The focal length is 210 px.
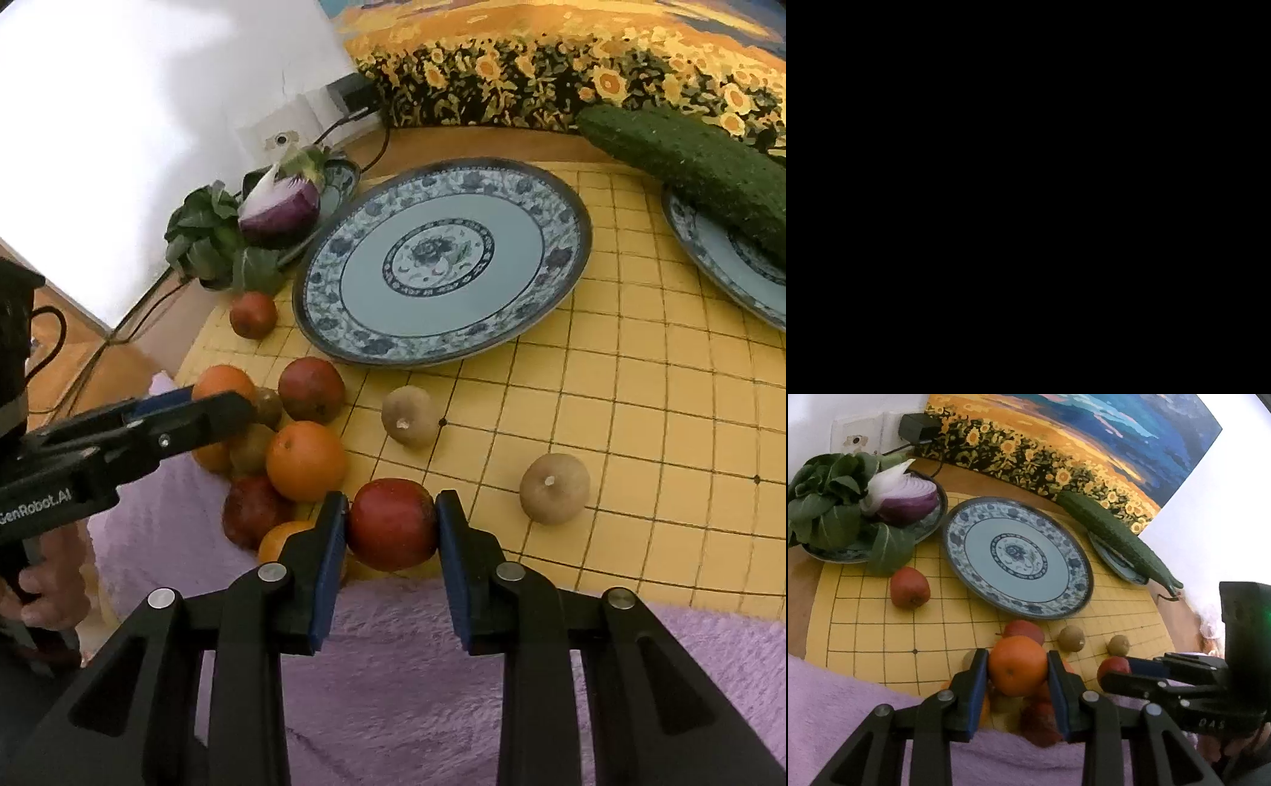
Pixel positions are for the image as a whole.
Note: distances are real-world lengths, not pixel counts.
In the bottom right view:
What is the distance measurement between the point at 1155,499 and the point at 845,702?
0.532m

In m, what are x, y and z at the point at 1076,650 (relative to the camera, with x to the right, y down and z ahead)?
(0.043, 0.054, 0.181)

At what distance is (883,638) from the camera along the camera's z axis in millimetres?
123

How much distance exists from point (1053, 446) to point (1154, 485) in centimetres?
21.4

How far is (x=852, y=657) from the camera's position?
10.3 cm

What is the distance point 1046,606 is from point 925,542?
0.134 meters

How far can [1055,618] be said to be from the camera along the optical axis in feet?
0.597

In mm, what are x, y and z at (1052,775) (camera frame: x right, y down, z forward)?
(19, 130, 106)

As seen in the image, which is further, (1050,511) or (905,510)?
(1050,511)

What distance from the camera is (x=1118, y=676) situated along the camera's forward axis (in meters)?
0.141

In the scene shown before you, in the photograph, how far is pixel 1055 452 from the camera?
1.005 ft

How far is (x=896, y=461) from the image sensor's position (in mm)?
178

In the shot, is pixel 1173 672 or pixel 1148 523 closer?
pixel 1173 672

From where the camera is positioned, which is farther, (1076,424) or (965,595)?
(1076,424)

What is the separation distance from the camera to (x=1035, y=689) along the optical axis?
10.8 centimetres

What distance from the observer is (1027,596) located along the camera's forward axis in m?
0.199

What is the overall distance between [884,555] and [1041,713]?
16.2 centimetres
